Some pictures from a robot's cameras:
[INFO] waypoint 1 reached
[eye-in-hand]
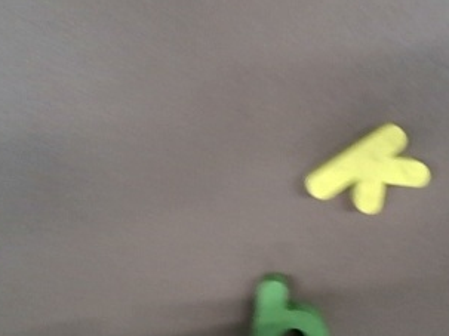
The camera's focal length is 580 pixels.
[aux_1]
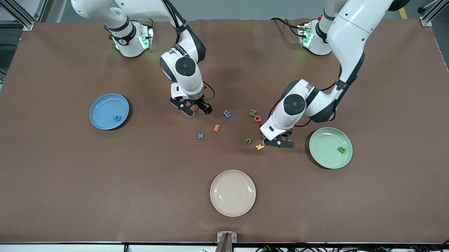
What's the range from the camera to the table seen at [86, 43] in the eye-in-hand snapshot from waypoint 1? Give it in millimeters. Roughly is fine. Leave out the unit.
179
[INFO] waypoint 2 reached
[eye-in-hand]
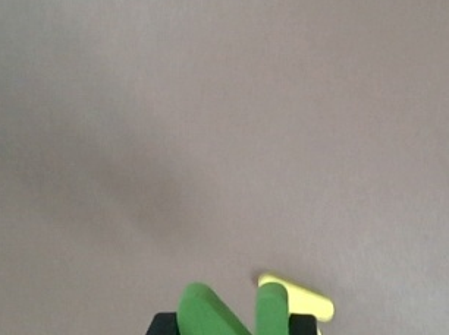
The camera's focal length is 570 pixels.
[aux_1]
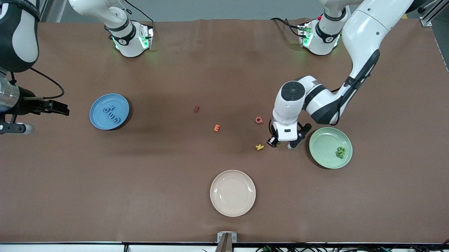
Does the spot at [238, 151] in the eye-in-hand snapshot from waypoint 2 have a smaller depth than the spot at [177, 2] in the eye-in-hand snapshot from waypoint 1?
no
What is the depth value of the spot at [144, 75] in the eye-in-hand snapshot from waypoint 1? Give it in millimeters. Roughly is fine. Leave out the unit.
179
